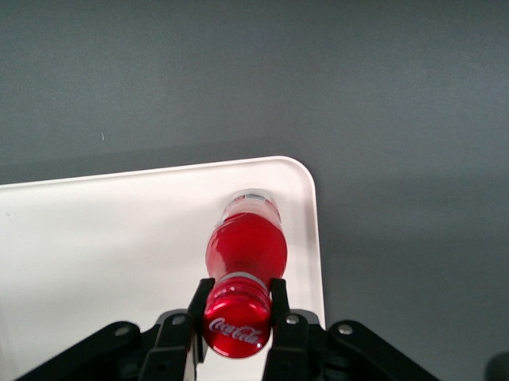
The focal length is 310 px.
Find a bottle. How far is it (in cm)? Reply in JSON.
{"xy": [246, 248], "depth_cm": 17.4}
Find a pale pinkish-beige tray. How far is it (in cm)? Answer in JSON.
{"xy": [120, 237], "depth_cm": 30.9}
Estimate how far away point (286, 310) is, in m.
0.12
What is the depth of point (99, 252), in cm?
31.3
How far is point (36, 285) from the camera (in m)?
0.32
